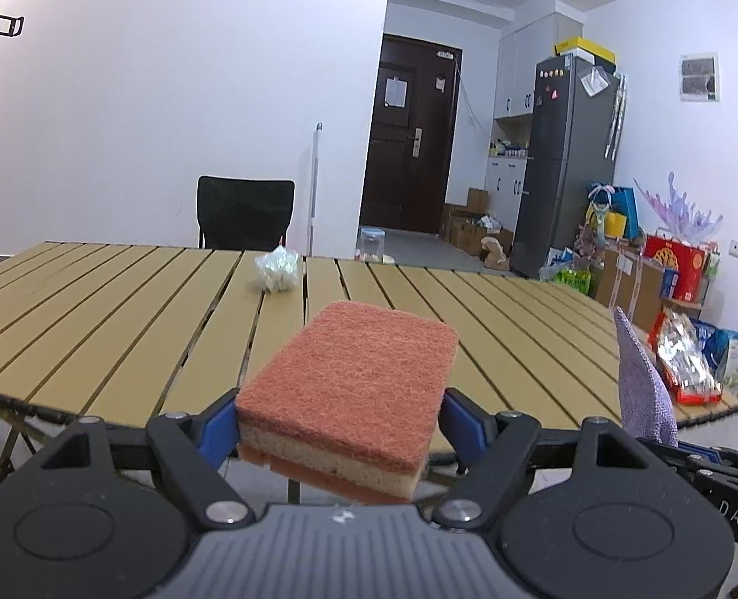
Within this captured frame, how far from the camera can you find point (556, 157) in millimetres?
2560

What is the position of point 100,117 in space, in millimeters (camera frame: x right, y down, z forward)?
(-1357, -935, 1542)

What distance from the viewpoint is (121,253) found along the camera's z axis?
25.18 inches

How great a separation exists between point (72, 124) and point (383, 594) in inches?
92.24

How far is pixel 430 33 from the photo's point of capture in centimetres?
363.8

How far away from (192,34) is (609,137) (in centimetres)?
286.3

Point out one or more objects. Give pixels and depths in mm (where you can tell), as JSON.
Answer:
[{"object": "fridge", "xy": [569, 158], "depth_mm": 2483}, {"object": "slatted wooden table", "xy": [79, 325], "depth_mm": 360}, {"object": "dark door", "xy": [414, 133], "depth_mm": 3997}, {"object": "crumpled clear plastic wad", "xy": [279, 268]}, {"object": "black chair", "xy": [246, 214], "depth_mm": 1374}]

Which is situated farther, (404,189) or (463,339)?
(404,189)

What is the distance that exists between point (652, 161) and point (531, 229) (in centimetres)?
114.2

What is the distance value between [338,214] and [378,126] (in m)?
2.470

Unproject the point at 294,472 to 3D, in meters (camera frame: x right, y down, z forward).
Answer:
(-0.024, 0.056, 0.119)

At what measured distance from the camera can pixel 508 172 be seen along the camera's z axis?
12.267 feet

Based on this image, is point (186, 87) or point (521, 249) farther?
point (521, 249)

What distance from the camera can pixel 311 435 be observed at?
0.368 ft

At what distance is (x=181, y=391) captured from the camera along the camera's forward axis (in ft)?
0.961

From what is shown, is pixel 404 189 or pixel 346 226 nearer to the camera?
pixel 346 226

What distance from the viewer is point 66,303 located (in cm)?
40.2

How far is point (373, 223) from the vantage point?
4.218 metres
